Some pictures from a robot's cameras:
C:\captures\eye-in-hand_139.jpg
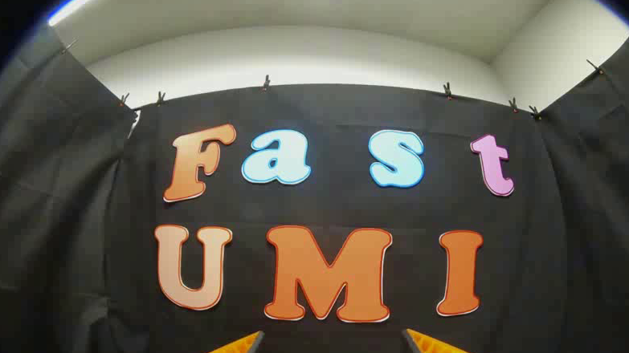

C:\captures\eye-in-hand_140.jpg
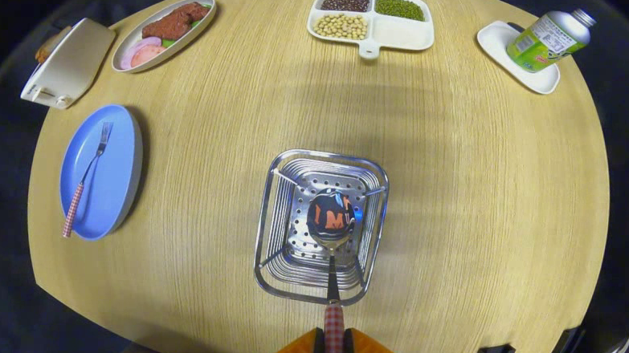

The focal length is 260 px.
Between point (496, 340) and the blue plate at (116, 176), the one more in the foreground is point (496, 340).
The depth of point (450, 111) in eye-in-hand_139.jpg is 0.90 m.
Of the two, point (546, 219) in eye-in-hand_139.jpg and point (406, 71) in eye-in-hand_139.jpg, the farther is point (406, 71) in eye-in-hand_139.jpg.
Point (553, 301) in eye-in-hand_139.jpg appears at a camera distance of 0.55 m.
